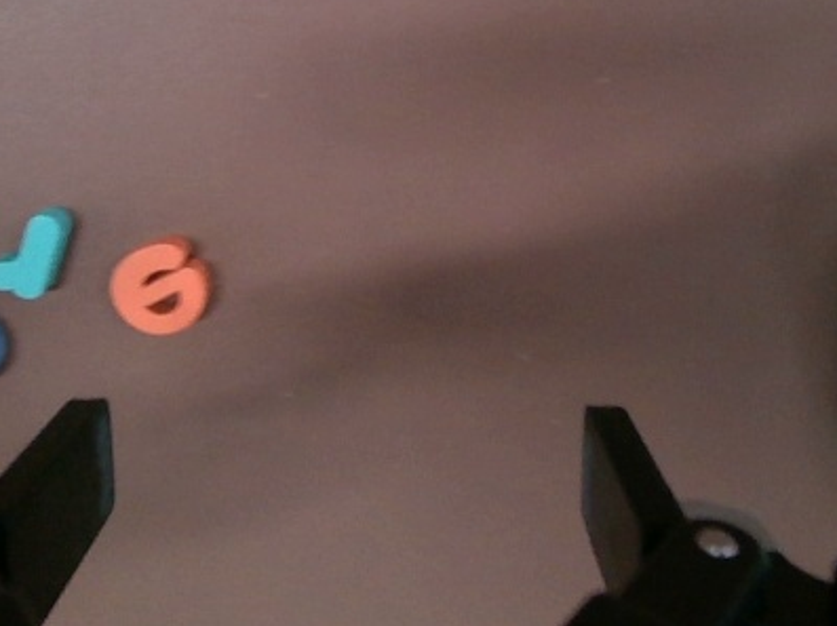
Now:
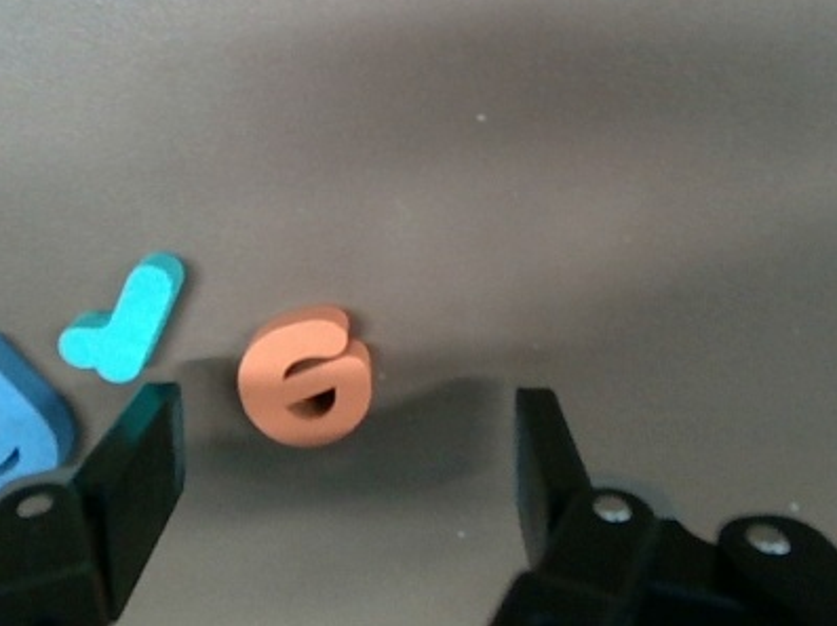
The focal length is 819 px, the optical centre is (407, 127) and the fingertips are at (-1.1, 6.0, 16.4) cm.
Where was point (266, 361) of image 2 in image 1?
[129, 274]
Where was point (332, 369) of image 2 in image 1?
[176, 279]
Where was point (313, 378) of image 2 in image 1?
[163, 285]
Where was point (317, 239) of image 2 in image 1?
[160, 189]
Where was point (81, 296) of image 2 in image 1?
[0, 242]
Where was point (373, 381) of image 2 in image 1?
[209, 286]
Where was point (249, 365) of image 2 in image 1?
[117, 278]
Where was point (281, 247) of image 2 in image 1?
[136, 196]
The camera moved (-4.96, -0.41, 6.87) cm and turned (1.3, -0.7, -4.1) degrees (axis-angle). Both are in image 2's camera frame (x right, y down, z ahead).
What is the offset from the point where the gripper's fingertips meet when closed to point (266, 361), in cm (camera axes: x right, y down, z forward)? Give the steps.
In image 1: (129, 274)
Lens distortion: small
Without the rotation = (129, 274) rotated by (-1.3, 0.7, 4.1) degrees = (129, 273)
Disparity in x = 129 - 266 = -137 px
Pixels from centre = 129 - 407 = -278 px
Depth = (focal length * move right - pixels from centre * move ahead) / disparity = (819 * (-4.96) - (-278) * 6.87) / (-137) = (-4062.24 - (-1909.86)) / (-137) = -2152.38 / (-137) = 15.7 cm
Right of the camera = (x - centre x) * depth / focal length = (266 - 407) * 15.7 / 819 = -2.7 cm
Down from the camera = (y - centre y) * depth / focal length = (361 - 127) * 15.7 / 819 = 4.5 cm
From the fingertips = (right, down, depth) - fingertips = (-2.7, 4.5, 15.7) - (-1.1, 6.0, 16.4) = (-1.6, -1.5, -0.7) cm
Between the fingers? maybe
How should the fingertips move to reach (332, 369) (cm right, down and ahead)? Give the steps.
In image 1: (176, 279)
Lens distortion: small
Without the rotation = (176, 279) rotated by (-1.3, 0.7, 4.1) degrees = (175, 281)
Disparity in x = 175 - 332 = -157 px
Pixels from centre = 175 - 407 = -232 px
Depth = (focal length * move right - pixels from centre * move ahead) / disparity = (819 * (-4.96) - (-232) * 6.87) / (-157) = (-4062.24 - (-1593.84)) / (-157) = -2468.4 / (-157) = 15.7 cm
Right of the camera = (x - centre x) * depth / focal length = (332 - 407) * 15.7 / 819 = -1.4 cm
Down from the camera = (y - centre y) * depth / focal length = (369 - 127) * 15.7 / 819 = 4.6 cm
From the fingertips = (right, down, depth) - fingertips = (-1.4, 4.6, 15.7) - (-1.1, 6.0, 16.4) = (-0.3, -1.4, -0.7) cm
Between the fingers? maybe
